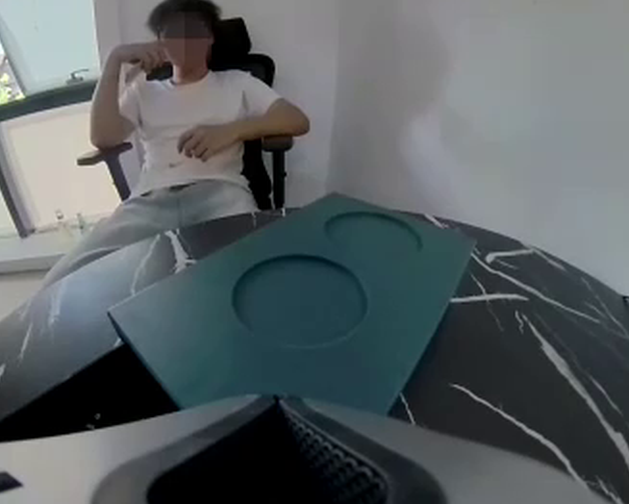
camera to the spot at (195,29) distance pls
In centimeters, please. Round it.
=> 76 cm
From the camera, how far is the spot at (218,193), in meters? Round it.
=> 0.72 m
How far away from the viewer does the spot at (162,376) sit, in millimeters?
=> 115 mm
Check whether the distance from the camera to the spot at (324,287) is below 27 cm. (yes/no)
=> yes
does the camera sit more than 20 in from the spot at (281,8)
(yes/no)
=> yes
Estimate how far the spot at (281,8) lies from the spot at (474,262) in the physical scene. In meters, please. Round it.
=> 1.25 m
